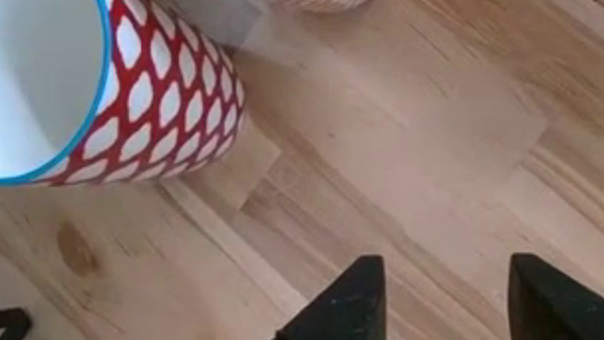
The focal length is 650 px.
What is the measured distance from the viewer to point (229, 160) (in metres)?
0.31

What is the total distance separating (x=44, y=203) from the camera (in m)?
0.36

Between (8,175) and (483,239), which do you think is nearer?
(8,175)

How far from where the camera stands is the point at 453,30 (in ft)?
0.90

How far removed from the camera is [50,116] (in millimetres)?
271

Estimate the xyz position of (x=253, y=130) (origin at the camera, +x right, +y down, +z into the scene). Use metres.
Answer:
(-0.022, -0.019, 0.309)

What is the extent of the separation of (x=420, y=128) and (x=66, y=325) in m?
0.21

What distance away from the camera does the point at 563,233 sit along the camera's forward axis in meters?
0.25

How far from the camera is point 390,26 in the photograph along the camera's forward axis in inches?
11.20

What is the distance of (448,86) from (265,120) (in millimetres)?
87

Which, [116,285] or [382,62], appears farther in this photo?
[116,285]

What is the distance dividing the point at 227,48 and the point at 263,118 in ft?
0.13

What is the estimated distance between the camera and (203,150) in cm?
28.4

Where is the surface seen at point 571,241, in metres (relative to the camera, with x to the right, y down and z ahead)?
(0.108, 0.029, 0.248)

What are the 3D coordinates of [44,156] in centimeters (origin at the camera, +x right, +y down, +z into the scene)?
(-9.5, -0.5, 25.8)

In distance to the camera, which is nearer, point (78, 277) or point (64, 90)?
point (64, 90)

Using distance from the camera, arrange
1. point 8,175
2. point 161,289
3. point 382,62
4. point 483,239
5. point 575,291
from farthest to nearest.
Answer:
point 161,289, point 382,62, point 483,239, point 8,175, point 575,291

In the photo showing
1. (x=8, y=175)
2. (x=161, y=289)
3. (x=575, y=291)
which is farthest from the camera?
(x=161, y=289)

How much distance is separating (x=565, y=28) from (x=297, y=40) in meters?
0.12

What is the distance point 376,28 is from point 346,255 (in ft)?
0.33

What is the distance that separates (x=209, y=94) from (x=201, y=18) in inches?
2.82

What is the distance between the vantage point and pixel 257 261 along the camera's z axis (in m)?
0.30

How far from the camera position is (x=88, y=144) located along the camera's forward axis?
21.7cm
